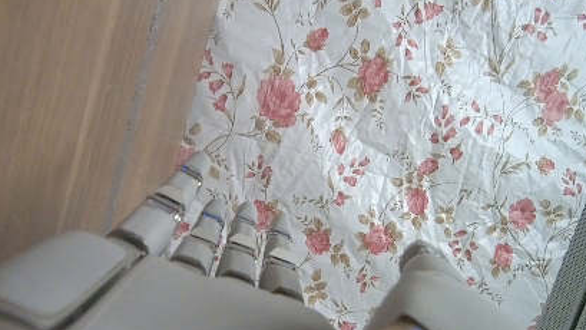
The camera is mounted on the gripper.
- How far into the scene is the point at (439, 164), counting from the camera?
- Relative to the camera, the point at (439, 164) sits at a depth of 64.2 centimeters.
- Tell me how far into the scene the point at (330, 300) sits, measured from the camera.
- In this image, the depth of the point at (330, 300) is roughly 61.1 centimeters.
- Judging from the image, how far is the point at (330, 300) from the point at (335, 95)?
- The straight-line distance between the point at (330, 300) and the point at (335, 95) is 36.1 centimeters.
